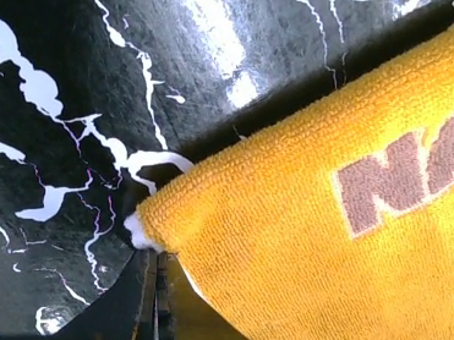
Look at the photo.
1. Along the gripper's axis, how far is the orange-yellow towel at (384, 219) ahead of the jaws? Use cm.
approx. 1.2 cm
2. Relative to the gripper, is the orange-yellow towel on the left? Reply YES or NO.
NO
